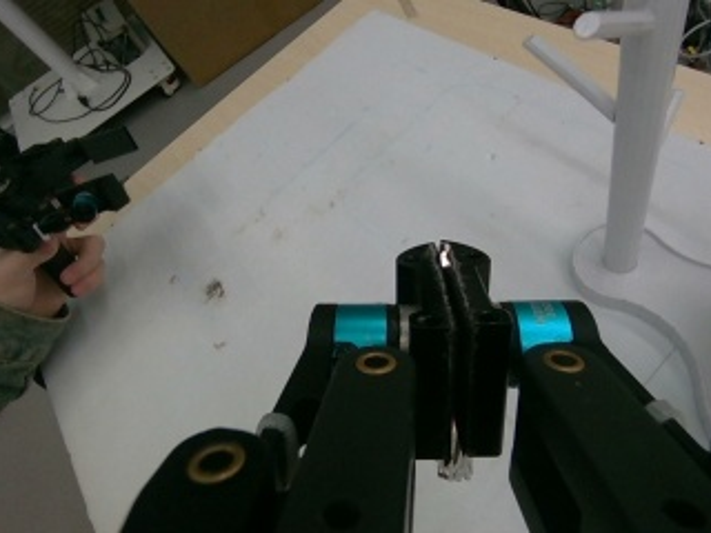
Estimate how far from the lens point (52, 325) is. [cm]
It's about 41.0 cm away.
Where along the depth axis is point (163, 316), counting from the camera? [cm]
Its depth is about 44.3 cm.
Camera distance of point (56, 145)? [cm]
The depth is 43.1 cm.
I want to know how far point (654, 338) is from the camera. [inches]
Roughly 11.0 in.
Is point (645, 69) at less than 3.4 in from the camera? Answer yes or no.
No
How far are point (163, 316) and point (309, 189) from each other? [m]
Roughly 0.174 m in a straight line.
